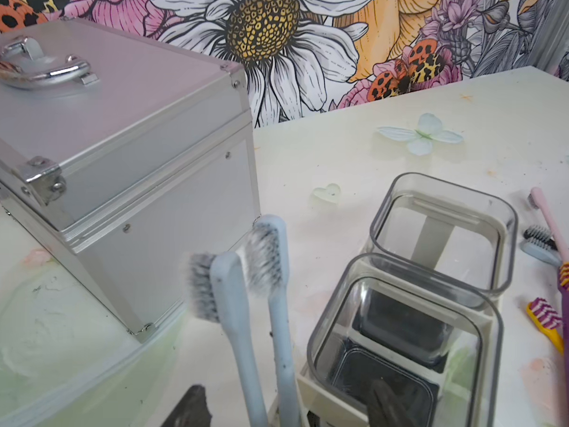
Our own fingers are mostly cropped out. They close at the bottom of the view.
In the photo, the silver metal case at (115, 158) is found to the left of the gripper.
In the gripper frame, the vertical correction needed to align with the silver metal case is 0.037 m up.
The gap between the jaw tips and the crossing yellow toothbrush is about 0.262 m.
